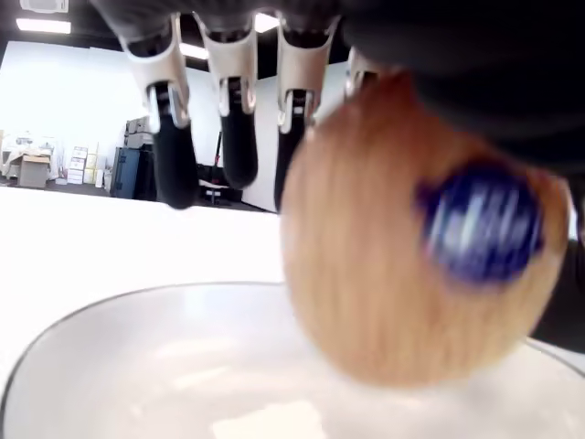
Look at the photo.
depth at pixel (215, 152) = 562 centimetres
